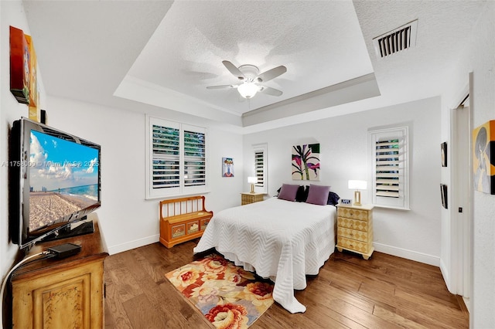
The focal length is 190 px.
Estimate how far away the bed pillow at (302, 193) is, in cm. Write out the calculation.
Edge pixels: (303, 185), (300, 202)
Physical size ~ 34.8 cm
Apparent size = sqrt((303 - 300)**2 + (202 - 185)**2) = 17 px
Distance from the camera = focal length * physical size / apparent size = 190 * 34.8 / 17 = 388.9 cm
